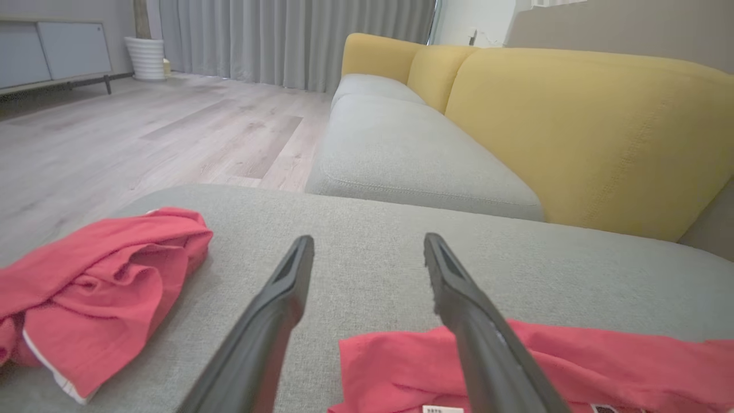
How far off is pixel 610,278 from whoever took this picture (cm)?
34.2 cm.
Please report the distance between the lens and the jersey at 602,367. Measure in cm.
19.6 cm.
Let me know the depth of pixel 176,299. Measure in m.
0.216 m.
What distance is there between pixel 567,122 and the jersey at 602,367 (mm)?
679 mm.
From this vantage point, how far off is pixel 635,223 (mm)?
600 mm.
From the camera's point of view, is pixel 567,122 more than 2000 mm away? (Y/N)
N.
